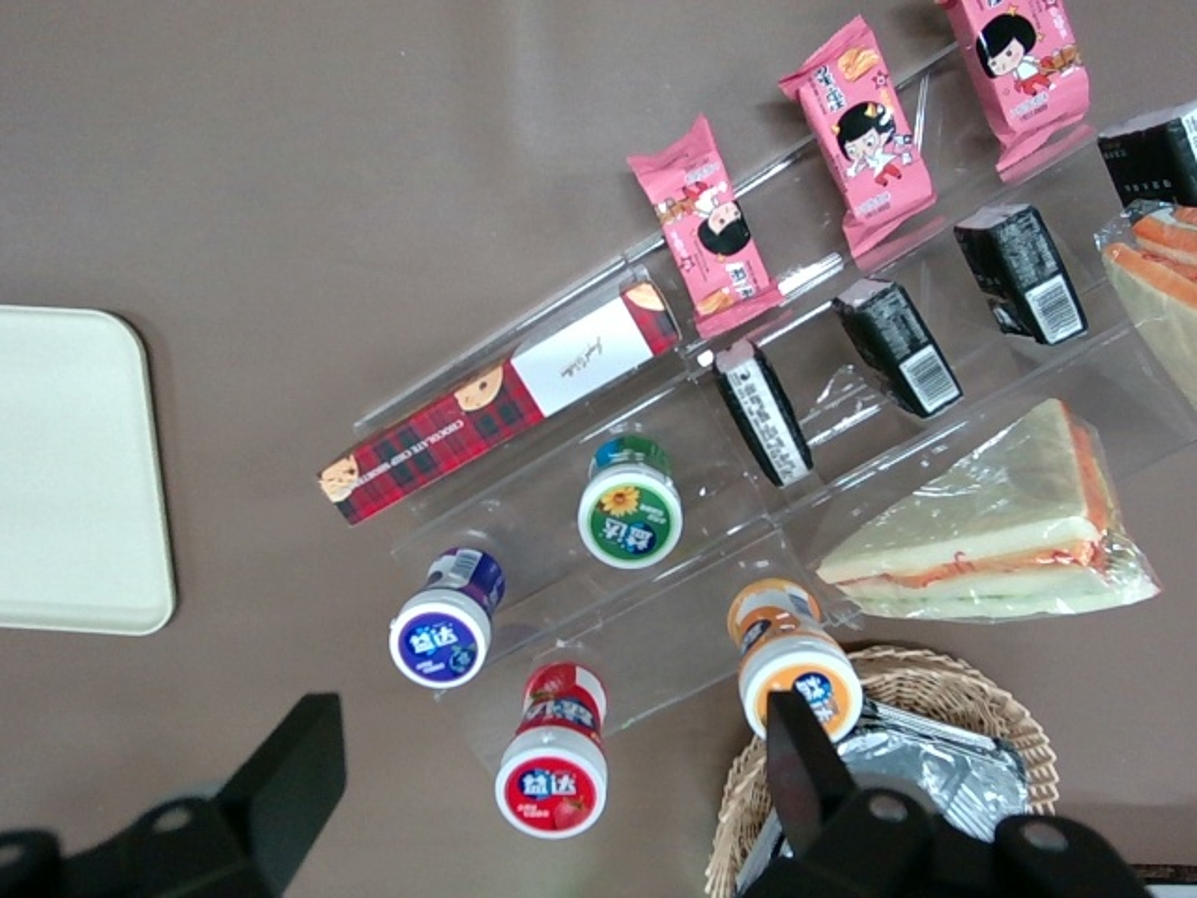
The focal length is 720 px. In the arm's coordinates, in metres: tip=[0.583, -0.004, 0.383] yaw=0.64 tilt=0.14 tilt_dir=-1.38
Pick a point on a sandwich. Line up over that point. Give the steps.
Sandwich: at (1012, 534)
Where the gripper would land: (626, 396)
Offset right in the picture ≈ 0.171 m
Offset up in the picture ≈ -0.025 m
Picture right, in the arm's axes = (cos(yaw), sin(yaw)) = (cos(0.64), sin(0.64)) = (0.802, 0.597)
Picture up, in the arm's axes = (-sin(yaw), cos(yaw)) = (-0.597, 0.802)
Move = offset right × picture right + offset up × picture up = 0.171 × (0.802, 0.597) + (-0.025) × (-0.597, 0.802) = (0.152, 0.082) m
Target = tip + move = (0.583, -0.004) + (0.152, 0.082) = (0.735, 0.078) m
Length of the move = √(0.152² + 0.082²) = 0.173 m
Lined up already (within 0.02 m)? 0.173 ≥ 0.02, so no
